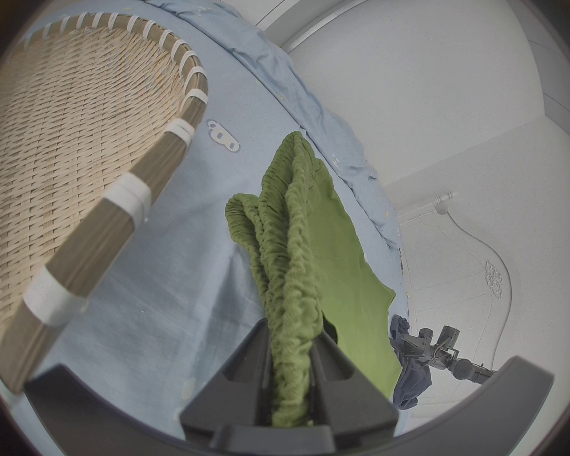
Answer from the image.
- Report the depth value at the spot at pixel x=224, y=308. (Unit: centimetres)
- 11.4 centimetres
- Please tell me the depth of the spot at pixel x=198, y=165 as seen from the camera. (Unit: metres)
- 0.142 metres
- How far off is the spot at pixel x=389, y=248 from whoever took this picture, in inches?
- 29.9 inches
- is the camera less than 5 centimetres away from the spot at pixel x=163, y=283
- no
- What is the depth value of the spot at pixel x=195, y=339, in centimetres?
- 8.9 centimetres
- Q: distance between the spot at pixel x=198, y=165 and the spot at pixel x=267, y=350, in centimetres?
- 15.8 centimetres
